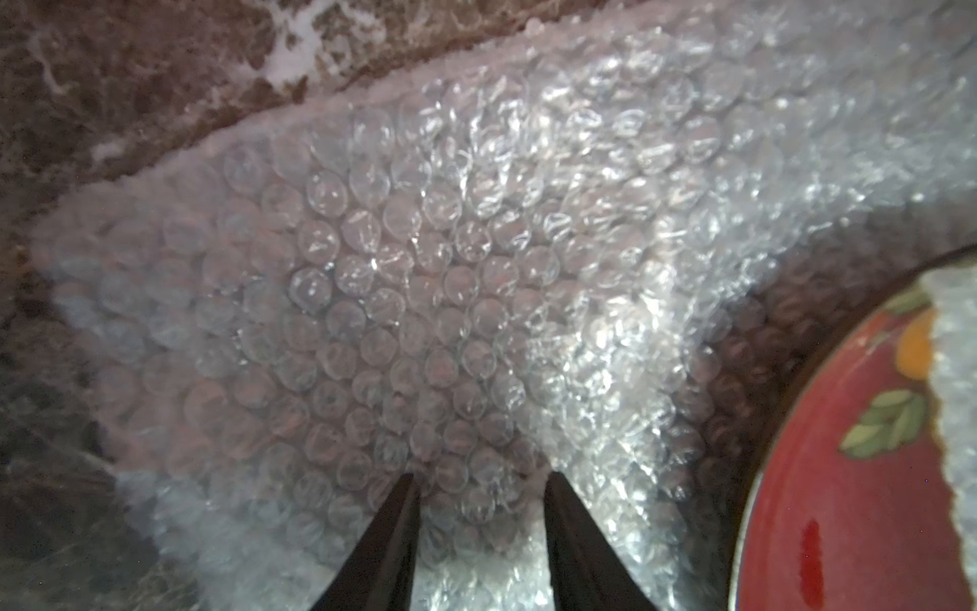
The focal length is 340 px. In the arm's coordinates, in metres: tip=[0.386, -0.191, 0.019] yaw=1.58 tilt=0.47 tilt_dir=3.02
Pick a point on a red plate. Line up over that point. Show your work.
Red plate: pixel (850, 542)
Going straight down, the gripper lands at: (480, 484)
Gap right in the picture ~ 0.103 m
Gap up in the picture ~ -0.015 m
Picture right, in the arm's axes = (cos(yaw), sin(yaw)) = (cos(1.58), sin(1.58)) = (-0.009, 1.000)
Picture up, in the arm's axes = (-sin(yaw), cos(yaw)) = (-1.000, -0.009)
Move = gap right * picture right + gap up * picture up = 0.103 * (-0.009, 1.000) + (-0.015) * (-1.000, -0.009) = (0.014, 0.103) m
Goal = tip + move = (0.386, -0.191) + (0.014, 0.103) = (0.400, -0.088) m
Distance to move = sqrt(0.014**2 + 0.103**2) = 0.104 m
Lined up already (within 0.02 m)? 0.104 >= 0.02, so no
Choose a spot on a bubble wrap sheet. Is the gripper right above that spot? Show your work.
Bubble wrap sheet: pixel (483, 272)
Going straight down, the gripper lands at: (480, 484)
Gap right in the picture ~ 0.002 m
Gap up in the picture ~ 0.057 m
Picture right, in the arm's axes = (cos(yaw), sin(yaw)) = (cos(1.58), sin(1.58)) = (-0.009, 1.000)
Picture up, in the arm's axes = (-sin(yaw), cos(yaw)) = (-1.000, -0.009)
Move = gap right * picture right + gap up * picture up = 0.002 * (-0.009, 1.000) + 0.057 * (-1.000, -0.009) = (-0.057, 0.001) m
Goal = tip + move = (0.386, -0.191) + (-0.057, 0.001) = (0.329, -0.190) m
Distance to move = sqrt((-0.057)**2 + 0.001**2) = 0.057 m
Lined up (within 0.02 m)? 0.057 >= 0.02, so no
